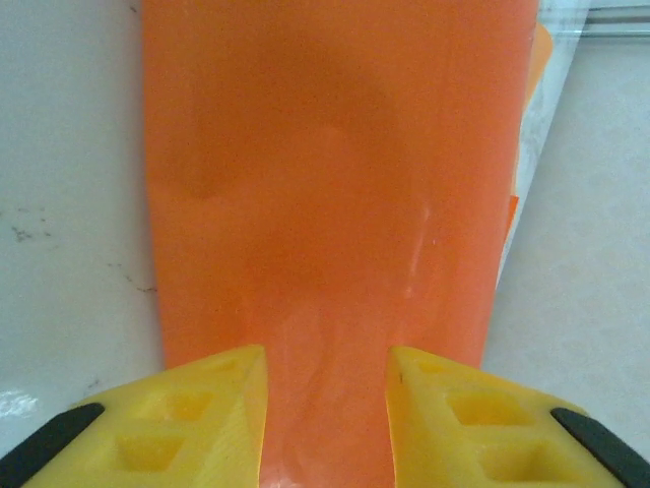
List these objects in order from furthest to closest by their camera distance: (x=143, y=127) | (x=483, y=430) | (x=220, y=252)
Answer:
1. (x=220, y=252)
2. (x=143, y=127)
3. (x=483, y=430)

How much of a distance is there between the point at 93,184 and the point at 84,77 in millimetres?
20

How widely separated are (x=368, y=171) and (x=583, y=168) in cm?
55.1

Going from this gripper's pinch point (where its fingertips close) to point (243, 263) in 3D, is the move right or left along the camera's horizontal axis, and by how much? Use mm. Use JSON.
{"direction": "left", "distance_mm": 25}

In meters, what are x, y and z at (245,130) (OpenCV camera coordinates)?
(-0.021, -0.030, 0.107)

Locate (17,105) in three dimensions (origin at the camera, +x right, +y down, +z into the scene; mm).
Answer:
(-52, -23, 67)

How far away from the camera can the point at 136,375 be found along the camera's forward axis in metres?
0.10

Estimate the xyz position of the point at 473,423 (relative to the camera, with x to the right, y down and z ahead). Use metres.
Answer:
(0.028, 0.033, 0.073)

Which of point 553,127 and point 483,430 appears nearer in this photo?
point 483,430

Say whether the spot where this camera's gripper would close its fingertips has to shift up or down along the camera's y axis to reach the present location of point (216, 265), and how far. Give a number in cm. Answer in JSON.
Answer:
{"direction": "up", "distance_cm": 2.3}

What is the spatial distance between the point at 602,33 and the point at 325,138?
0.63 m

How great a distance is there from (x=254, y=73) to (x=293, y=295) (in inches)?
2.73

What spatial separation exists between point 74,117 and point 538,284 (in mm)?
617

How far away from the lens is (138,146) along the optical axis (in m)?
0.09

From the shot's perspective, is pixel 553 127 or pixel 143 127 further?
pixel 553 127

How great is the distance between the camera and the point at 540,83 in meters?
0.41

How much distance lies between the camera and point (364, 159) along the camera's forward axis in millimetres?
136

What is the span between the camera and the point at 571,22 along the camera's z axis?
451 millimetres

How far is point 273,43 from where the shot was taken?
0.10 metres

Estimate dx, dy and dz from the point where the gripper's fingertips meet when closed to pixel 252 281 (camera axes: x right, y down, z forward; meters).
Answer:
(-0.023, -0.018, 0.026)

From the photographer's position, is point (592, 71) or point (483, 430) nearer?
point (483, 430)

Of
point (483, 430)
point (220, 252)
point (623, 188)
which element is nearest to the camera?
point (483, 430)

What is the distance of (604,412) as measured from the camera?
20.44 inches

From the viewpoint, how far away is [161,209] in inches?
3.83

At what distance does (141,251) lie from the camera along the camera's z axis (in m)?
0.09

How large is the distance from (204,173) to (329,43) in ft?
0.17

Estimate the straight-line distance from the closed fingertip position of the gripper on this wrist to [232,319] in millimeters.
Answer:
39
